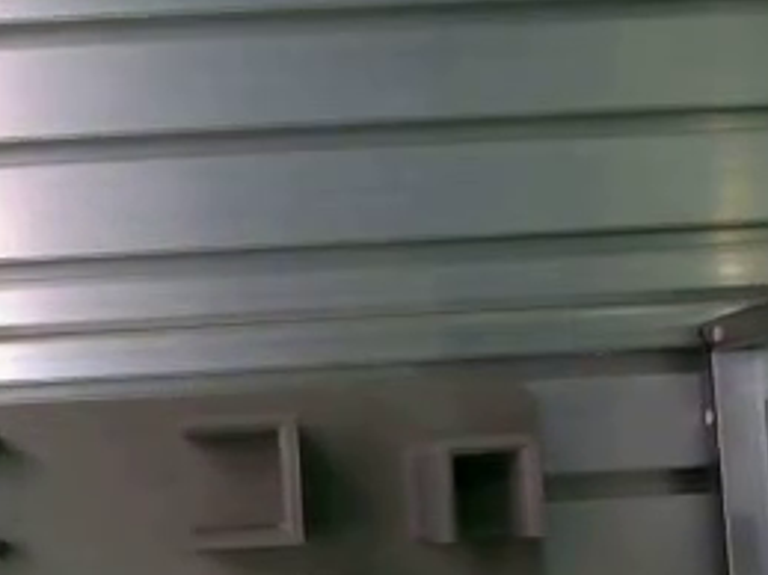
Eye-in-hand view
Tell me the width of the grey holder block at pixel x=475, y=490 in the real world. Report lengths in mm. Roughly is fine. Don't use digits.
thirty-nine millimetres
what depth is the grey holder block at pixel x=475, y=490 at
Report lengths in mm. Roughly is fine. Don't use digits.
three hundred sixty-five millimetres
